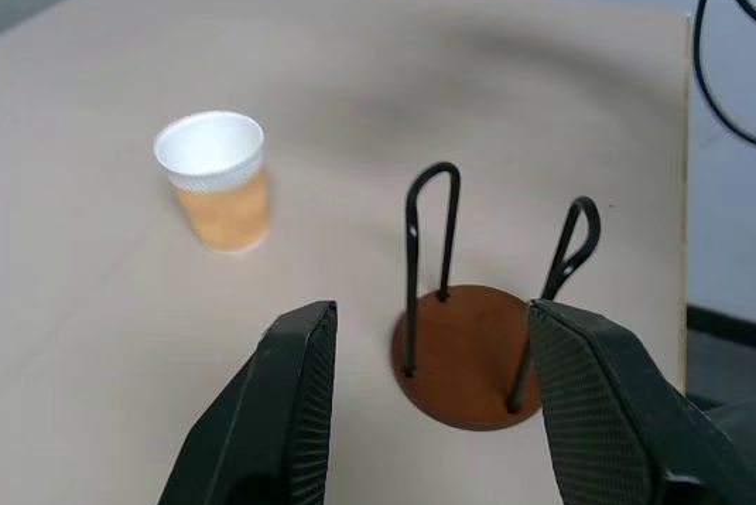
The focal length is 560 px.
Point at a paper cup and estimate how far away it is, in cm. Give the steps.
Position in the image: (209, 150)
Edges: (194, 115), (259, 240)
Size in pixels = sqrt((259 - 194)**2 + (240 - 115)**2) = 141 px
True size ~ 9.9 cm
Depth = focal length * true size / size in pixels = 560 * 9.9 / 141 = 39.3 cm
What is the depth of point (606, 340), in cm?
7.6
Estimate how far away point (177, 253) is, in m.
0.415
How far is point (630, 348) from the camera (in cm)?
7.5
